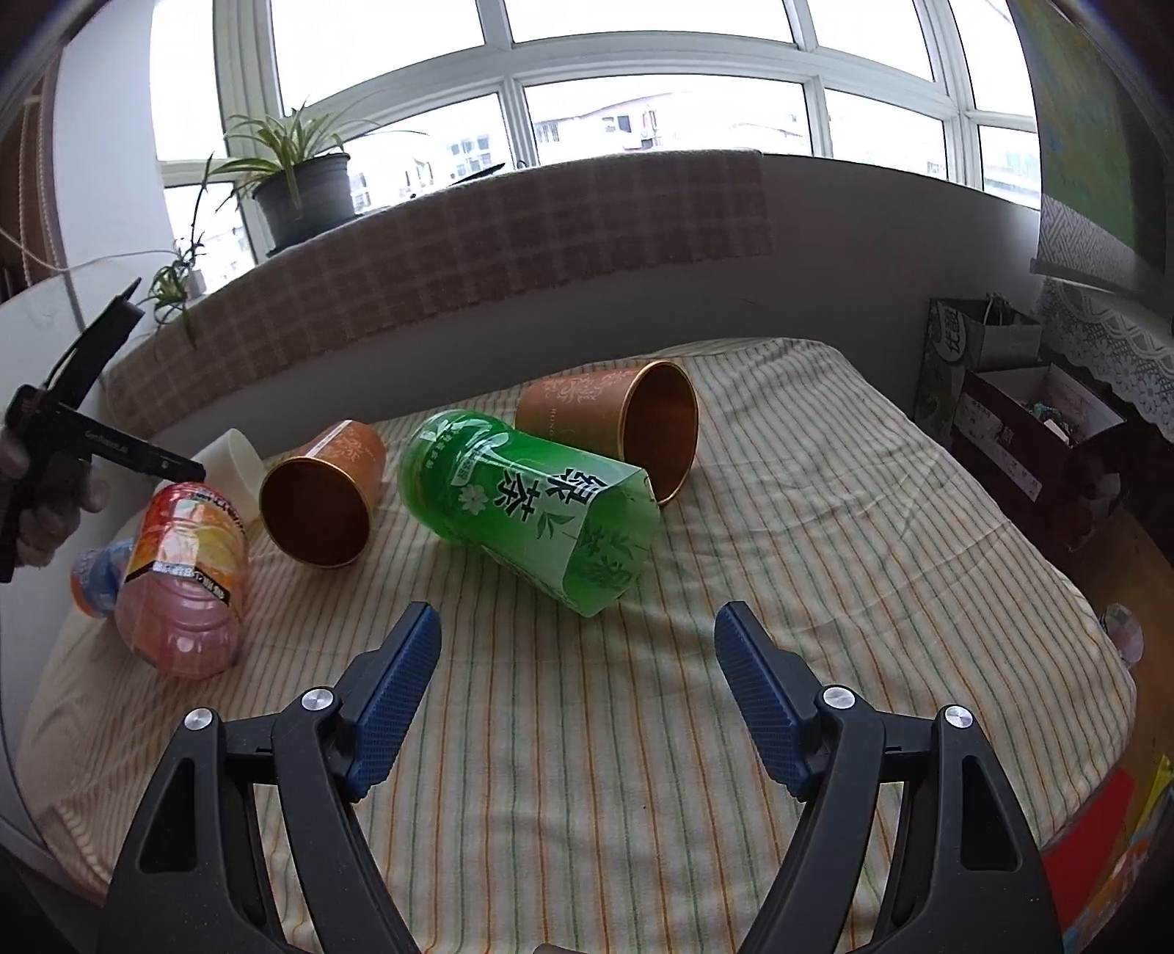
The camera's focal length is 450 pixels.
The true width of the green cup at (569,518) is 5.4 centimeters.
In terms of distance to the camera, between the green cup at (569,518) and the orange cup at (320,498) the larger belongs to the orange cup.
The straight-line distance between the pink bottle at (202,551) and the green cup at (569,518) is 19.8 centimeters.
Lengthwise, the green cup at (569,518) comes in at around 12.3 centimeters.
